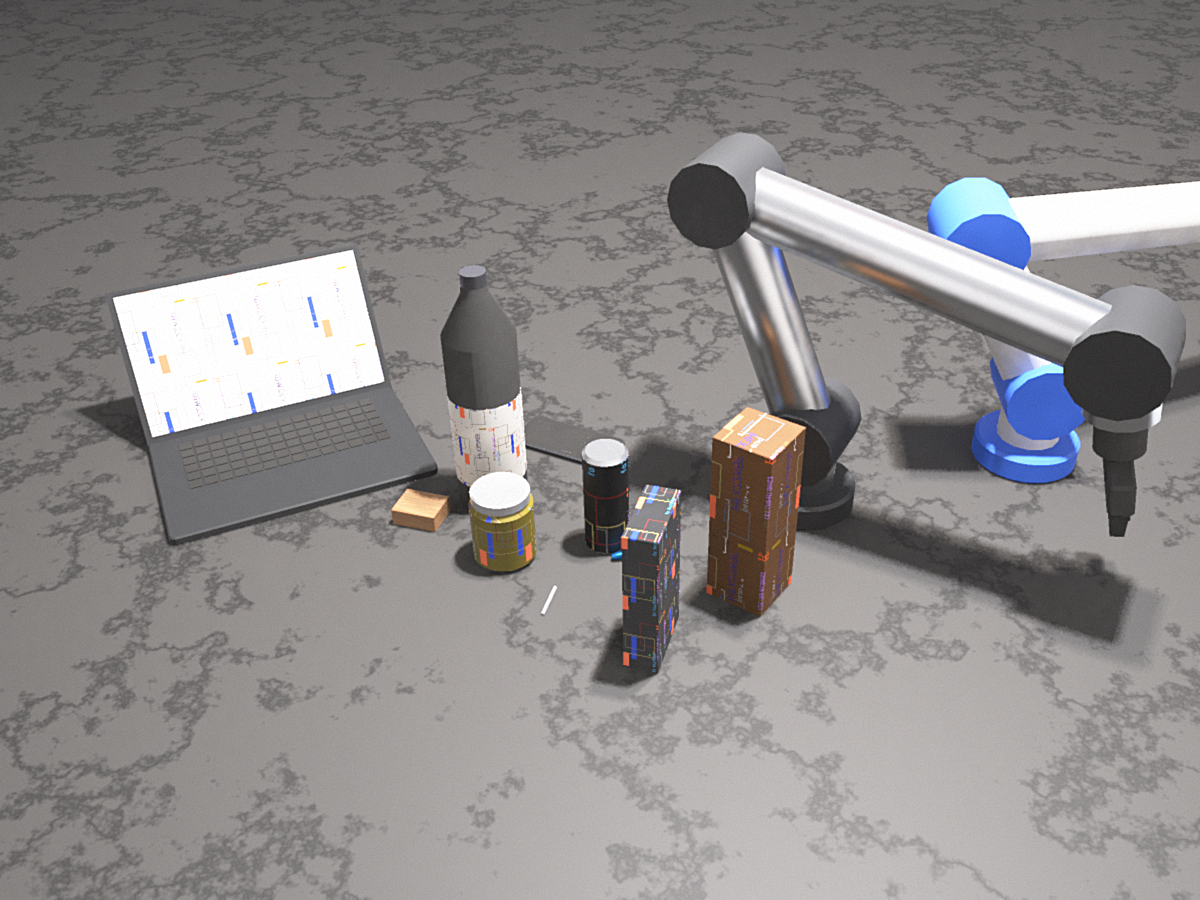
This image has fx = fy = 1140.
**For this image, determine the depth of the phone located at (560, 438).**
5.0ft.

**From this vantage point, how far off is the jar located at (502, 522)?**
4.2ft.

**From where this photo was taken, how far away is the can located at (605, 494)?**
4.2ft.

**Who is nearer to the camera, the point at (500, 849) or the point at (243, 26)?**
The point at (500, 849).

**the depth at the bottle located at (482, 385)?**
4.3ft.

